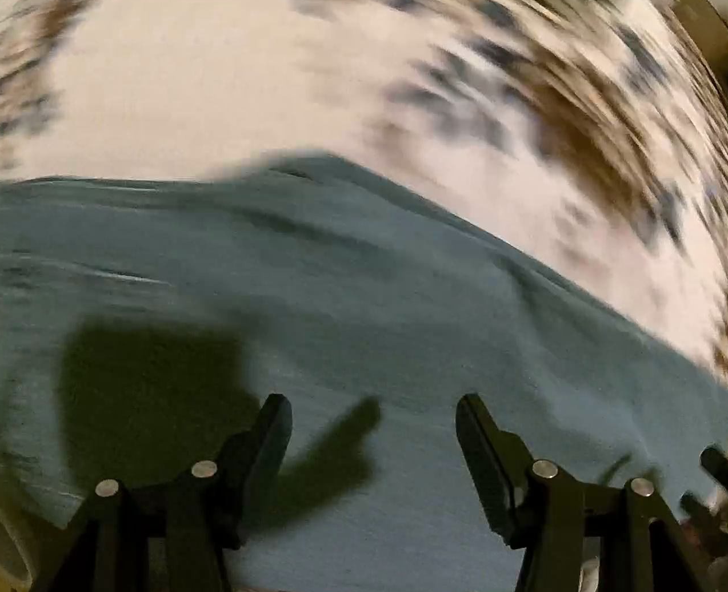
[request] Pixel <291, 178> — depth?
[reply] Approximately 156mm
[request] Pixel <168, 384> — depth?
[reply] Approximately 134mm
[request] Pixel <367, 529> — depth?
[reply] Approximately 150mm
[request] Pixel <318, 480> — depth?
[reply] Approximately 148mm
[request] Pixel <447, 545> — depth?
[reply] Approximately 158mm
